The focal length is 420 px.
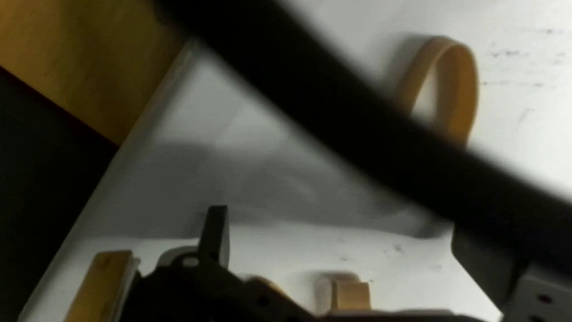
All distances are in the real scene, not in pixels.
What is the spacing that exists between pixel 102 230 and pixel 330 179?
0.091 m

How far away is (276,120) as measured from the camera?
14.4 centimetres

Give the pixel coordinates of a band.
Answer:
(466,93)

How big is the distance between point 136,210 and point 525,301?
0.128 m

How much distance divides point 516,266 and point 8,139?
32.1cm

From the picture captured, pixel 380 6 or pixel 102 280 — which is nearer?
pixel 102 280

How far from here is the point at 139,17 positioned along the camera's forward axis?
0.278m

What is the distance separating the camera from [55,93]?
0.300 m

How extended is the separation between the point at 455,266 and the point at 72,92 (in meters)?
0.275

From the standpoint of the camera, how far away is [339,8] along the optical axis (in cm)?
12.9

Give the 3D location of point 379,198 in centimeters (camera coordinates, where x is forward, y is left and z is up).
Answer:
(15.9, -3.6, -1.4)

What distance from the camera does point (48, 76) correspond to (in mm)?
294

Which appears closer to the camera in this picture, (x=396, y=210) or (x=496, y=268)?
(x=496, y=268)

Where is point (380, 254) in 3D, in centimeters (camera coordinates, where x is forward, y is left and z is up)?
(17.1, -3.9, -3.8)

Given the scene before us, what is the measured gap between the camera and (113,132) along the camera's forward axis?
1.029ft

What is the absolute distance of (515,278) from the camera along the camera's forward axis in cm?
12.6

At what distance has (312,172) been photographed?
15.3 centimetres
